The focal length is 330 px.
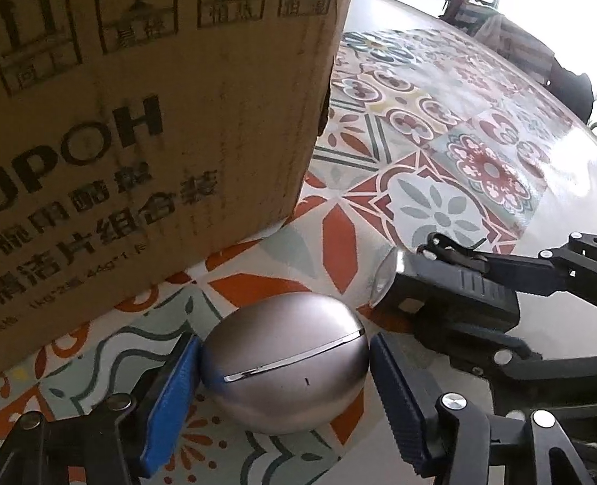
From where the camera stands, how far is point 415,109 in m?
0.262

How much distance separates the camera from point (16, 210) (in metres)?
0.060

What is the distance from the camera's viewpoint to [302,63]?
88 millimetres

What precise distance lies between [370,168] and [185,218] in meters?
0.132

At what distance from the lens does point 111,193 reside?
81 millimetres

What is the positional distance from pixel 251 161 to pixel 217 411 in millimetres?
97

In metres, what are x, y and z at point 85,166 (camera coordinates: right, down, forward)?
(-0.053, -0.020, 0.068)

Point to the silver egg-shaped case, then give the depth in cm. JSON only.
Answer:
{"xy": [286, 363], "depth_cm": 10.0}

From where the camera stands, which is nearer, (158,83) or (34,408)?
(158,83)

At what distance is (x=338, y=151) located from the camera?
21.0 cm

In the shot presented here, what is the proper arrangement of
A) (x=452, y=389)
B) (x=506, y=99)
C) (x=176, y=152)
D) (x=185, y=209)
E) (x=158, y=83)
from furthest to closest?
(x=506, y=99), (x=452, y=389), (x=185, y=209), (x=176, y=152), (x=158, y=83)

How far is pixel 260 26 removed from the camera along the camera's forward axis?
69 millimetres

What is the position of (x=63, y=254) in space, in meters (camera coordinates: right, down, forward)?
(-0.073, 0.003, 0.084)

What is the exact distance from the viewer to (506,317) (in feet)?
0.416

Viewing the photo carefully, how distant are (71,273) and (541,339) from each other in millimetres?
240

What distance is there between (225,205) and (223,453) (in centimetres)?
9.7

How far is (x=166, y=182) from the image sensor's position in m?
0.093

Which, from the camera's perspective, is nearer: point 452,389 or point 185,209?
point 185,209
